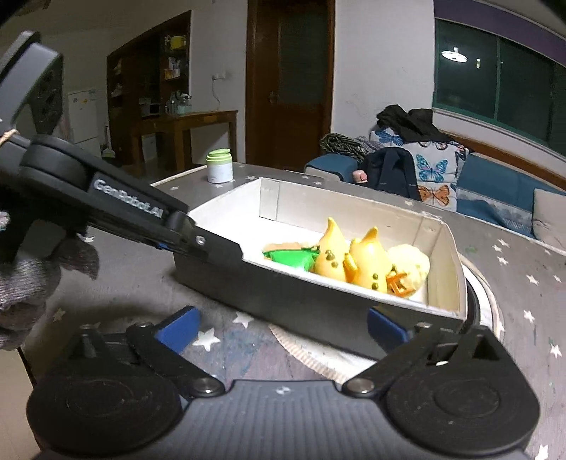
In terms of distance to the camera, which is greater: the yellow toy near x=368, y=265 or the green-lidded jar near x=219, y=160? The green-lidded jar is deeper.
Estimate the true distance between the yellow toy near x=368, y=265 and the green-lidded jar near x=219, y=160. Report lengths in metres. Best guess: 0.478 m.
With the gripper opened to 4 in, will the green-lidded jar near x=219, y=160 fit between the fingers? yep
